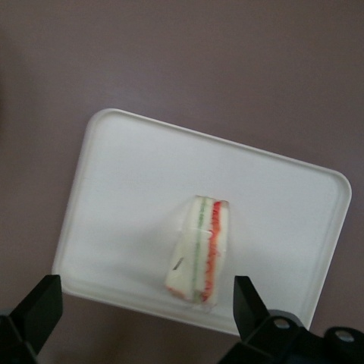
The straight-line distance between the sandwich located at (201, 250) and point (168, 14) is 12.5 inches.
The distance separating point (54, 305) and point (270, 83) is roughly 15.2 inches.
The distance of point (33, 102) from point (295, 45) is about 14.5 inches.
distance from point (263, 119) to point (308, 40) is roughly 4.9 inches
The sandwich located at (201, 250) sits 14.8 inches from the camera.
